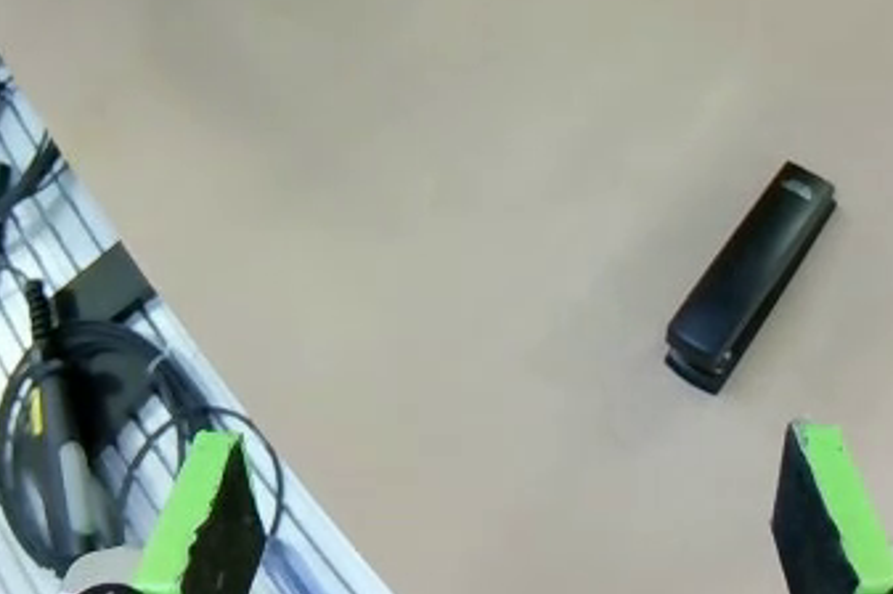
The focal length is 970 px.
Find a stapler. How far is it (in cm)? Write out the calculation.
Location: (748, 271)
Opposite edges: (681, 378), (812, 172)
Apparent size = sqrt((812 - 681)**2 + (378 - 172)**2) = 244 px
Real size ~ 11.9 cm
Distance from the camera = focal length * real size / apparent size = 970 * 11.9 / 244 = 47.3 cm
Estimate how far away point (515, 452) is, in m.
0.511
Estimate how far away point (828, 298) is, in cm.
46.7
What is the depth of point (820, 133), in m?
0.497
